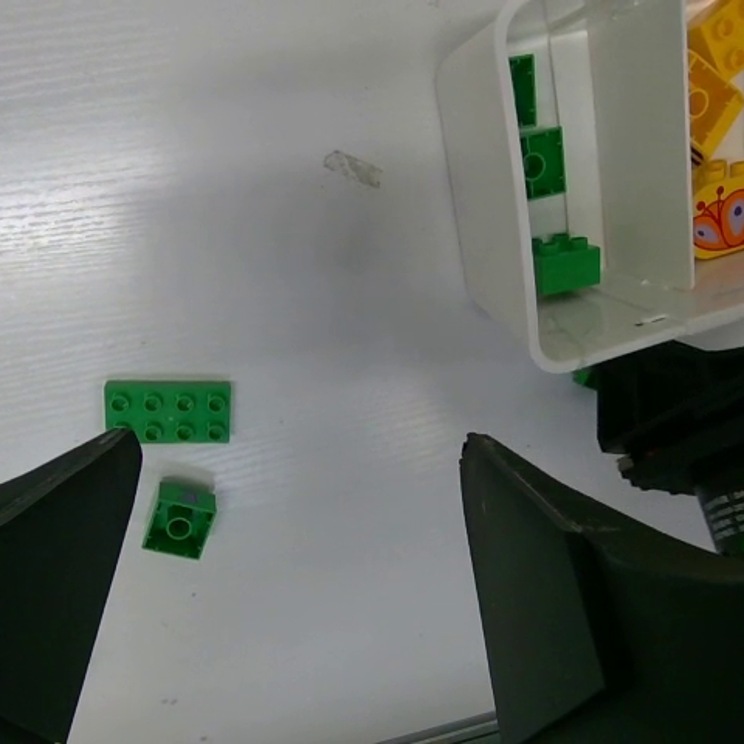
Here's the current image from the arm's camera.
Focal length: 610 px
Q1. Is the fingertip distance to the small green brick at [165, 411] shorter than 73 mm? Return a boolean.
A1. False

